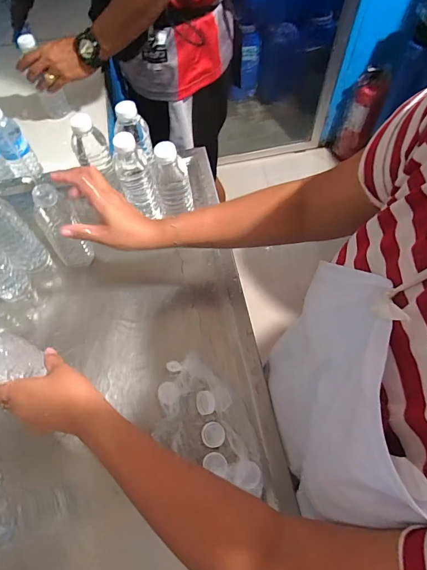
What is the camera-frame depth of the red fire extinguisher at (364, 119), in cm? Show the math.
Edges: (379, 67), (341, 161)
True size parallel to the image plane: about 47.3 cm
Size in the image = sqrt((379 - 341)^2 + (161 - 67)^2) = 101 px
Focal length: about 350 px
Depth = focal length * true size / size in the image = 350 * 47.3 / 101 = 163.9 cm
